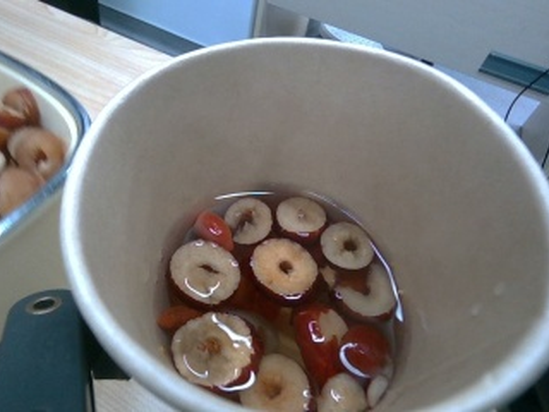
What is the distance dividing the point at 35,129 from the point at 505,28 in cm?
137.7

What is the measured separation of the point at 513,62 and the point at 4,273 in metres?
1.442

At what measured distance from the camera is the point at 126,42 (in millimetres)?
428

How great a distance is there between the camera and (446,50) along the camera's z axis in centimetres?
125.9

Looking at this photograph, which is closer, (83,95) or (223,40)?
(83,95)

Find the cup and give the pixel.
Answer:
(311, 129)

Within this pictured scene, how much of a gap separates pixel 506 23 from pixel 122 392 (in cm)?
138.2

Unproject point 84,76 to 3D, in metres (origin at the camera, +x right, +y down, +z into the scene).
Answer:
(-0.194, -0.133, 0.366)

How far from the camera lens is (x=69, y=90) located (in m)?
0.345

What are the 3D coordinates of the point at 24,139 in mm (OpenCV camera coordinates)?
(-85, -23, 120)

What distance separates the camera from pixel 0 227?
0.290 feet

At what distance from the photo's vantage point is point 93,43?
41.3cm

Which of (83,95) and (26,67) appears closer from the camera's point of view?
(26,67)

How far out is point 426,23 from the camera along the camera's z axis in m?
1.237

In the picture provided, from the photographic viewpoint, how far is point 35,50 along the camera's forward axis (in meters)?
0.382

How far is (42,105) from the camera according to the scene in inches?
5.16
